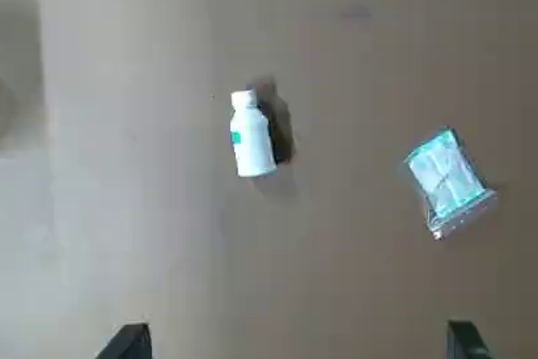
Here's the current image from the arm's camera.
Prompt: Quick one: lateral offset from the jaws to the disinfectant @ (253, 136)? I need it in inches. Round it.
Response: Left: 3 inches

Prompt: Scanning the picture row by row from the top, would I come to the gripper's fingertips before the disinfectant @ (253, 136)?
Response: No

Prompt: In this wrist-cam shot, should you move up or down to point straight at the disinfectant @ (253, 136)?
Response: Up

